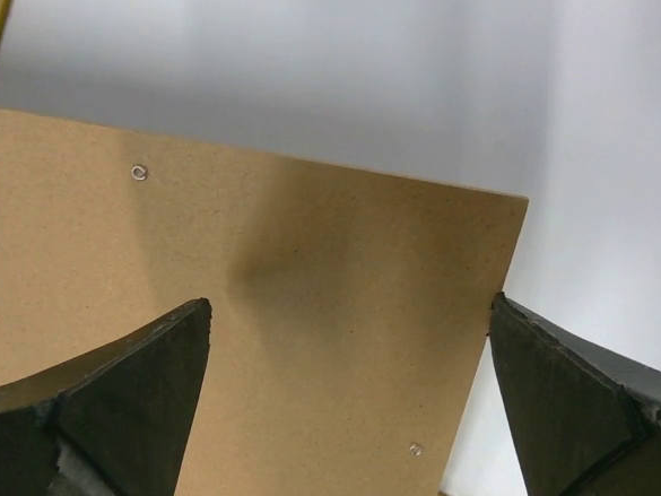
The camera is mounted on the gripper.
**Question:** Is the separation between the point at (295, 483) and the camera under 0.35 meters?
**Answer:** yep

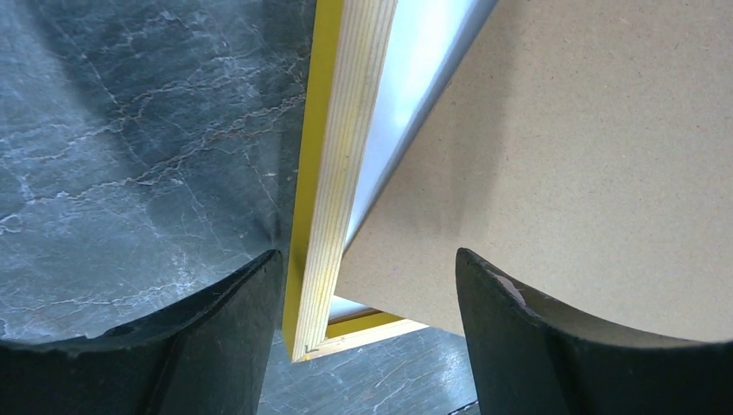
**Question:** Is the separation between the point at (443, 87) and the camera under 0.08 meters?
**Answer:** nope

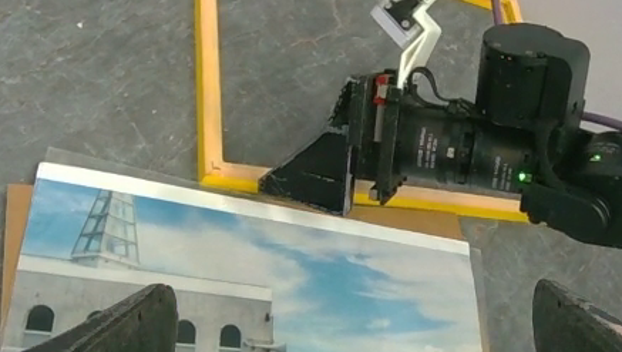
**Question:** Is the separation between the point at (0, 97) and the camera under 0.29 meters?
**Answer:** nope

